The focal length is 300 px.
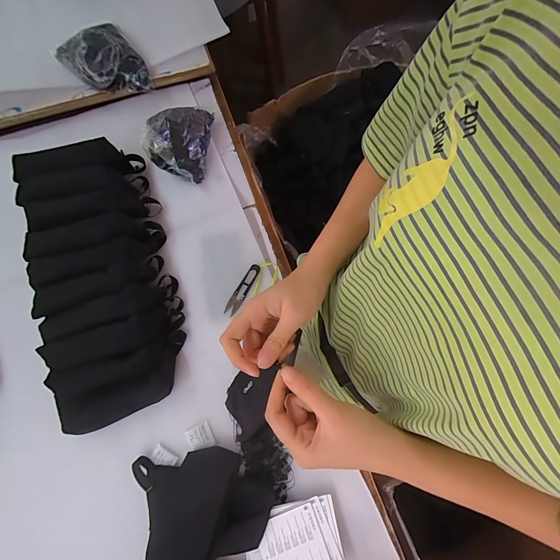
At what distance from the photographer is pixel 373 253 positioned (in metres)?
0.238

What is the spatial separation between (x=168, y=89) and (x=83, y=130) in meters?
0.197

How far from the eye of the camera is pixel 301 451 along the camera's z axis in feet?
0.804

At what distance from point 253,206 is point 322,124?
497 millimetres

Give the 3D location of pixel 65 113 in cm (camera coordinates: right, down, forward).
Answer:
(-43.9, -34.0, 60.8)

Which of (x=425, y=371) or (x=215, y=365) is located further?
(x=215, y=365)

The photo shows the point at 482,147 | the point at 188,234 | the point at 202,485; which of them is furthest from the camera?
the point at 188,234

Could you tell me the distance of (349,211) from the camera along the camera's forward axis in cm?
34.9

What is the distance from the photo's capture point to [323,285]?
29.9cm

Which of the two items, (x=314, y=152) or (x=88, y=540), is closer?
(x=88, y=540)

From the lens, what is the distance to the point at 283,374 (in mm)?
272

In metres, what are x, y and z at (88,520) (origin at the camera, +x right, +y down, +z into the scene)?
(-0.301, 0.378, 0.467)

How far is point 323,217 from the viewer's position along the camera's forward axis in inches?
37.51

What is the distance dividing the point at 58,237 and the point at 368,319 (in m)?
0.501

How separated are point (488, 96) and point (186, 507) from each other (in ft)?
1.880

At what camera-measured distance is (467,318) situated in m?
0.184

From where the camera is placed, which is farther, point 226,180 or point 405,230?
point 226,180

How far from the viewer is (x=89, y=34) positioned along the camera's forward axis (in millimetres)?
553

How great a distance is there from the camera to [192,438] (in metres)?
0.481

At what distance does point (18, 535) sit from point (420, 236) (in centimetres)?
69.9

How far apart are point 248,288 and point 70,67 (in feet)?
1.855

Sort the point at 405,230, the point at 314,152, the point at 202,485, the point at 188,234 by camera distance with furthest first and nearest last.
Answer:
the point at 314,152 → the point at 188,234 → the point at 202,485 → the point at 405,230

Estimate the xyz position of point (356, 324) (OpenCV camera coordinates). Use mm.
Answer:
(78, 45, 302)
